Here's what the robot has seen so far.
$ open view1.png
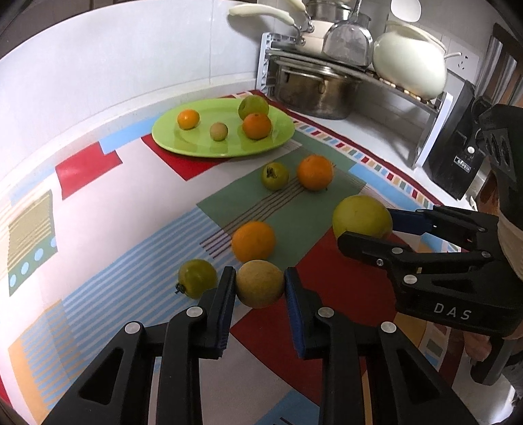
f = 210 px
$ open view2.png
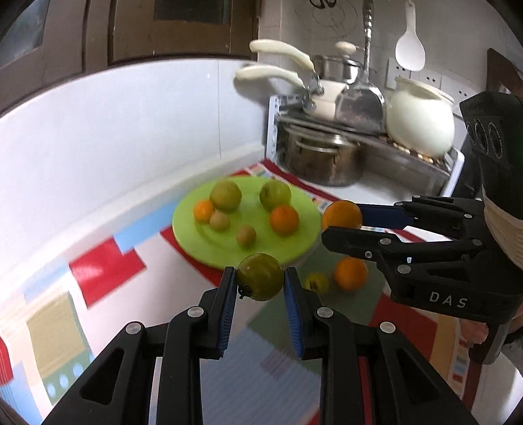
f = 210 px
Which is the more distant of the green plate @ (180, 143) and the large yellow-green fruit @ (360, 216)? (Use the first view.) The green plate lies farther out.
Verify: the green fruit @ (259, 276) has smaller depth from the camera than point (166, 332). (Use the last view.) nope
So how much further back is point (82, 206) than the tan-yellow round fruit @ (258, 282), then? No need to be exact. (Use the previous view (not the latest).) 8cm farther.
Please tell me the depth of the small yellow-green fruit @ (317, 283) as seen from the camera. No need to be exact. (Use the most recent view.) It's 21cm away.
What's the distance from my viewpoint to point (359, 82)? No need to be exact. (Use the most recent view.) About 30cm from the camera.
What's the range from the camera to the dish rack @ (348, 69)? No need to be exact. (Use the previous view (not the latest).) It's roughly 29cm from the lens.
